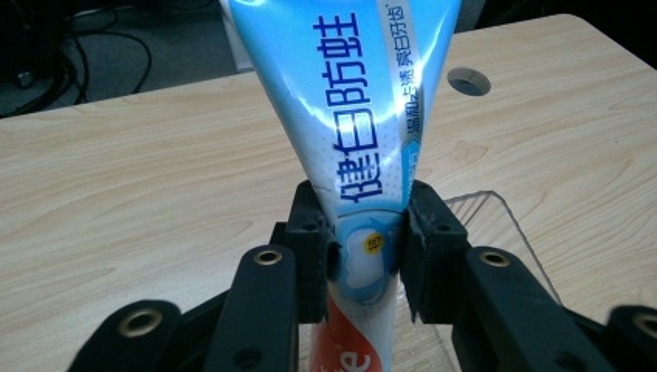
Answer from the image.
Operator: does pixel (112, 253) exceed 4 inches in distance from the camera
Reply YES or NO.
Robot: YES
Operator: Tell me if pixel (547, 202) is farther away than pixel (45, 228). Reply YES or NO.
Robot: YES
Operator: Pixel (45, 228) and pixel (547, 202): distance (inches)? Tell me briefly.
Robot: 15.7 inches or so.
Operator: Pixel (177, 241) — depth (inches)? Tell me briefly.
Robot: The depth is 9.7 inches.
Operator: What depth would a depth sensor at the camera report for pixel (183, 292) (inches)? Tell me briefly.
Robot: Close to 8.9 inches.
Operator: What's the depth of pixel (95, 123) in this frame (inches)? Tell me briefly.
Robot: 11.8 inches from the camera.
